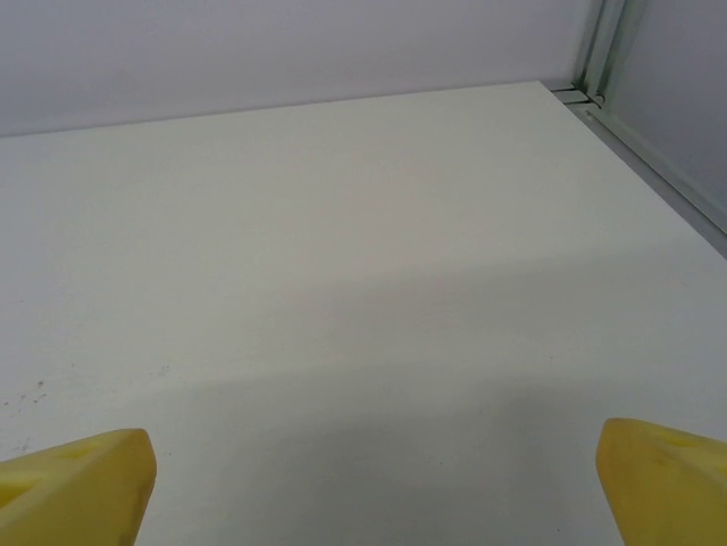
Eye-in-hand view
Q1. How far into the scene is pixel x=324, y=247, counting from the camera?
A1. roughly 24.8 centimetres

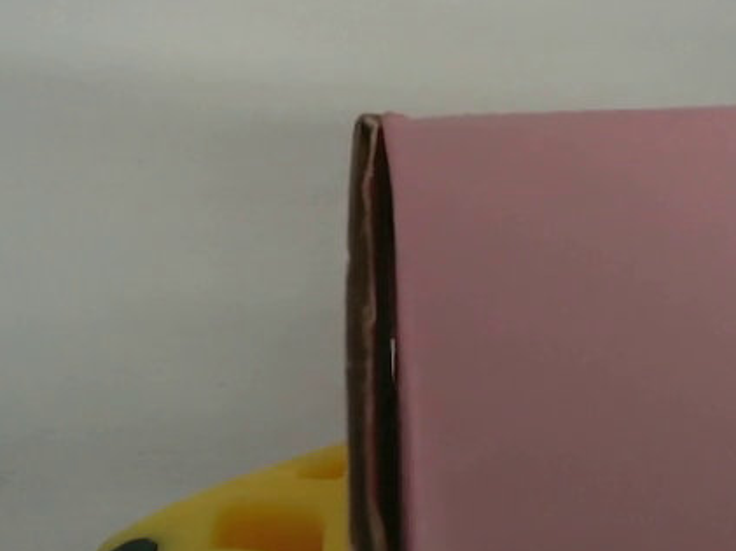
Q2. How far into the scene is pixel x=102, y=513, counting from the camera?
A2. roughly 21.8 centimetres

